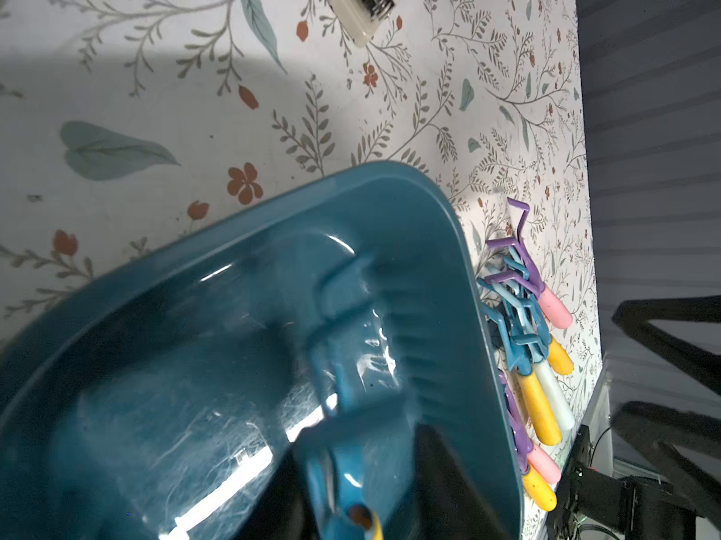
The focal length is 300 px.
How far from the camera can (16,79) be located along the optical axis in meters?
0.090

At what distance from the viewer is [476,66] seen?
0.871 feet

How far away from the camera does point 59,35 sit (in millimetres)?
96

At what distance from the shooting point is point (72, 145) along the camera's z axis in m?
0.099

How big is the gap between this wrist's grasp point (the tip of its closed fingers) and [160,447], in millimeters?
79

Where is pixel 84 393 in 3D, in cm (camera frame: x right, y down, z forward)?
(-8.9, 3.8, 9.9)

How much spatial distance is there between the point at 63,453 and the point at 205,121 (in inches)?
4.64

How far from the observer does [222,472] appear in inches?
5.10

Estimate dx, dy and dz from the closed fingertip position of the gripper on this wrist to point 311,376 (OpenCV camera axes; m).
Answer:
(-0.026, 0.001, 0.062)

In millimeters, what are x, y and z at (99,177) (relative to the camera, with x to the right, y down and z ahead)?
(-88, -29, 103)

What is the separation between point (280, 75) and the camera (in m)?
0.146

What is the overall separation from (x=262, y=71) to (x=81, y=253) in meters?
0.101

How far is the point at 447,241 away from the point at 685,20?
23.73 inches

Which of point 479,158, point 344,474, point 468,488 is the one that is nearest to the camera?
point 468,488

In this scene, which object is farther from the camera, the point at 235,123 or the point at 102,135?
the point at 235,123

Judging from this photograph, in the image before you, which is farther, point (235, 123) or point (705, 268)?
point (705, 268)

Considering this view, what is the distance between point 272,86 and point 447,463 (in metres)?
0.156

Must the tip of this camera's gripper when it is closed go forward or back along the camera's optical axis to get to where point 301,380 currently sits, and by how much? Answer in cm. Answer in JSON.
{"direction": "forward", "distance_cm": 5.8}

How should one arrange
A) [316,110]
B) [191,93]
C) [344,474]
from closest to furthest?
[344,474] < [191,93] < [316,110]

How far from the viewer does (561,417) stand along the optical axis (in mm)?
337

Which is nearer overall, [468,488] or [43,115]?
[468,488]

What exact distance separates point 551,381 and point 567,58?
0.422m

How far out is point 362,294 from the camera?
17.5cm

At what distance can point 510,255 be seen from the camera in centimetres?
30.2

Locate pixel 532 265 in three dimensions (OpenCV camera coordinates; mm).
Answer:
(172, -4, 301)

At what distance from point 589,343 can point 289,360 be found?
0.588 metres

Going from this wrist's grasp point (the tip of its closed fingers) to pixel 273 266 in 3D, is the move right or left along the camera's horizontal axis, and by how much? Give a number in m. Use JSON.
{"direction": "left", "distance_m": 0.041}
